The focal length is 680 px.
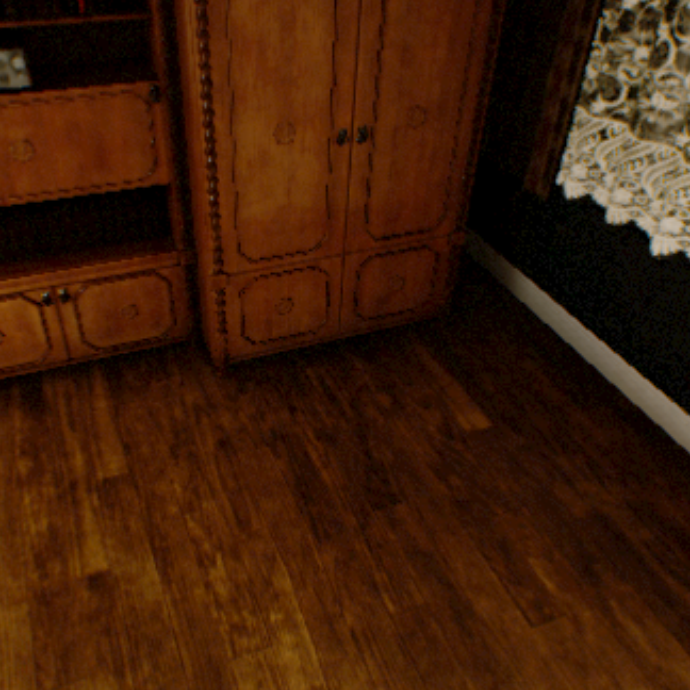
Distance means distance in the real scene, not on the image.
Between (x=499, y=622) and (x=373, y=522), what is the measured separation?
61 centimetres

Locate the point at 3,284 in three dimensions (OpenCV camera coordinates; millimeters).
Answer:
(-1570, -279, 3024)

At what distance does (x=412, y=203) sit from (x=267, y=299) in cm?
86

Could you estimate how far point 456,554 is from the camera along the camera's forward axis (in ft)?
9.08

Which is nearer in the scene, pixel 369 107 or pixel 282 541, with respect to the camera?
pixel 282 541

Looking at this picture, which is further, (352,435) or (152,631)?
(352,435)

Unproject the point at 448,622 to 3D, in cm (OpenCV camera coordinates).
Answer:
(37, 101, 253)

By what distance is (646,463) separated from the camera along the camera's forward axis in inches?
127

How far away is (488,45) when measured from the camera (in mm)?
3028

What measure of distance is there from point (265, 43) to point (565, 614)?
2448 millimetres

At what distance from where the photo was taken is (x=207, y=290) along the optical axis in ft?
10.7

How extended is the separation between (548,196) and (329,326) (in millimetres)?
1410

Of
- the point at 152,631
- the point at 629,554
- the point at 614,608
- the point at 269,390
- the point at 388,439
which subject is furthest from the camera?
the point at 269,390

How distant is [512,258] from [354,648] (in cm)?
260

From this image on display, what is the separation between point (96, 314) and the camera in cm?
332

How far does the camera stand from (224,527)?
2.79 m

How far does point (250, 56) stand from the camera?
263 cm

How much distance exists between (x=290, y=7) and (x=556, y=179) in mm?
1853

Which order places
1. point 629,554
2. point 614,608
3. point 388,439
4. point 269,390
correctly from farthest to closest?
point 269,390, point 388,439, point 629,554, point 614,608

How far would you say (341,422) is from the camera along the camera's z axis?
331cm

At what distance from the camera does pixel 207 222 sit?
2.98 metres

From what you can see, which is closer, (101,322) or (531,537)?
(531,537)

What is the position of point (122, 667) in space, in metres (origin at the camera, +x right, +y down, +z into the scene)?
(-0.77, 1.10, 2.31)
